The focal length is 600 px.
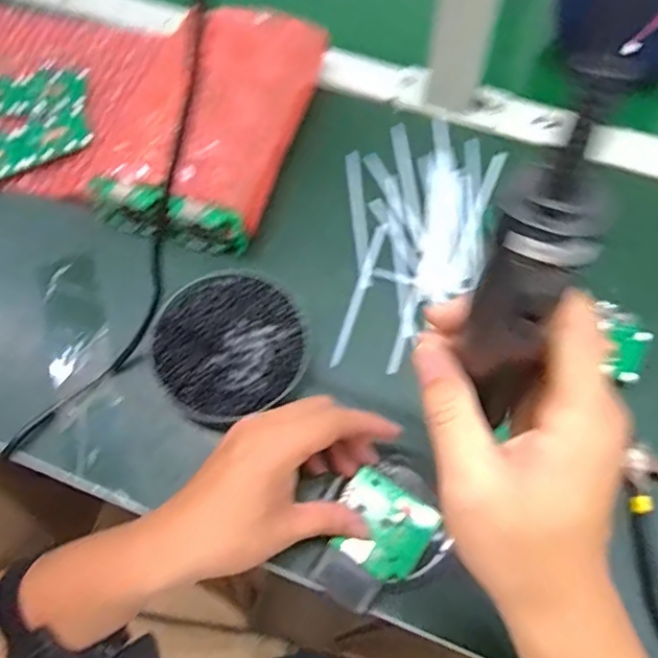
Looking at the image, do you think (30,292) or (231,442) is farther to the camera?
(30,292)

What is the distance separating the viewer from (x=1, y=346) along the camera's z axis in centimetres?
46.1

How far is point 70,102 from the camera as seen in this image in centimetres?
53.5

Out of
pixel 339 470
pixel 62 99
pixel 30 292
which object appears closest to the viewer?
pixel 339 470

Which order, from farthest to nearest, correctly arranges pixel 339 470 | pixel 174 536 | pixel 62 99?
pixel 62 99, pixel 339 470, pixel 174 536

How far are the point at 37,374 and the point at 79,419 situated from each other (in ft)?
0.168

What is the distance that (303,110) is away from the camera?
0.516m

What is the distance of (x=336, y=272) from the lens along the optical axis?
472mm

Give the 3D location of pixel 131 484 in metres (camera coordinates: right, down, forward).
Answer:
(-0.136, 0.107, 0.413)

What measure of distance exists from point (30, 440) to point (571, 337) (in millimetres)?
371

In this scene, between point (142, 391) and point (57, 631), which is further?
point (142, 391)

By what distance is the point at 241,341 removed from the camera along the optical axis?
0.438m

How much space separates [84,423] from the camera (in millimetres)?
429

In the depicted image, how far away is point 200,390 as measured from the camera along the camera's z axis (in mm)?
422

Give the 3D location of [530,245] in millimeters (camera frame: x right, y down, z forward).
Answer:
(56, -23, 167)

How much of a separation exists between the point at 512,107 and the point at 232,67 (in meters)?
0.246

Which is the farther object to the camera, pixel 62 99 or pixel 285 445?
pixel 62 99

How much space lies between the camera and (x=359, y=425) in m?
0.362

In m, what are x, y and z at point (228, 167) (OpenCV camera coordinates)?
(-0.077, -0.123, 0.457)

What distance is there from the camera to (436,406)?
0.801ft

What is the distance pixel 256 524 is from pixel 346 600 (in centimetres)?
7.9

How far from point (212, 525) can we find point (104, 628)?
11.1 centimetres
